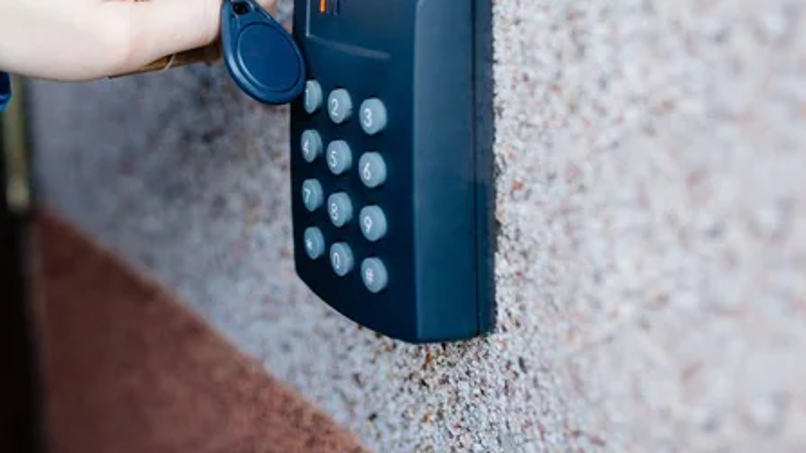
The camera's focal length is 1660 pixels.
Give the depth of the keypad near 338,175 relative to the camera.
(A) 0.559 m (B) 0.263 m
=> (A)
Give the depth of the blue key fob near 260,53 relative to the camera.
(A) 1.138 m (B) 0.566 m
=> (B)
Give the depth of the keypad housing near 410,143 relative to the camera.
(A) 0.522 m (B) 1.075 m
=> (A)
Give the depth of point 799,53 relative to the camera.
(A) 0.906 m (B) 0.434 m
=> (B)
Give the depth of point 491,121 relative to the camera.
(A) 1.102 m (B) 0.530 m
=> (B)
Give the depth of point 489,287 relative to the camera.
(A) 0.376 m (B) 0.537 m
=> (B)
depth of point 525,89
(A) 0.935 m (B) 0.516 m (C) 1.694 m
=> (B)
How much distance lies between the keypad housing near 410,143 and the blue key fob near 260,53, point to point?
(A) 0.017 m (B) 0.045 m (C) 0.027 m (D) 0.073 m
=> (D)
